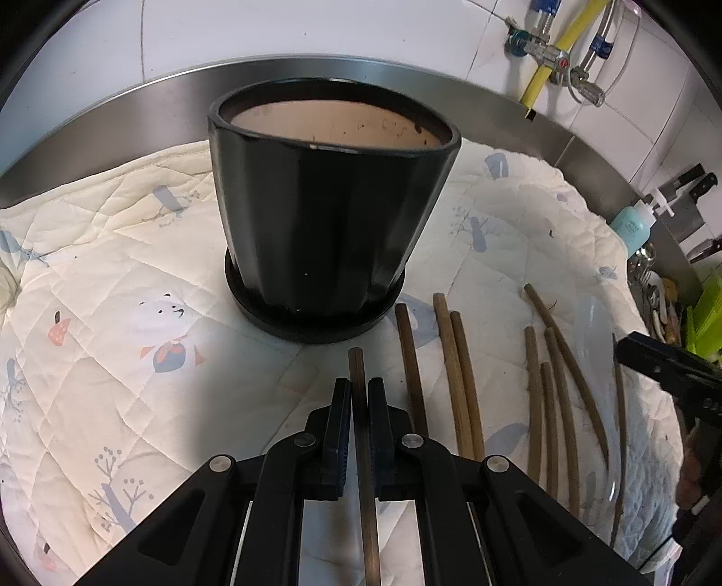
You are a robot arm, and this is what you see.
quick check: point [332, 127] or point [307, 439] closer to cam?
The nearer one is point [307, 439].
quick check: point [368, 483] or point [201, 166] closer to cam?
The nearer one is point [368, 483].
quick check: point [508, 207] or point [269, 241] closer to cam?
The nearer one is point [269, 241].
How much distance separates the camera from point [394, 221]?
That's 93mm.
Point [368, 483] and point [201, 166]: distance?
Looks like 247mm.
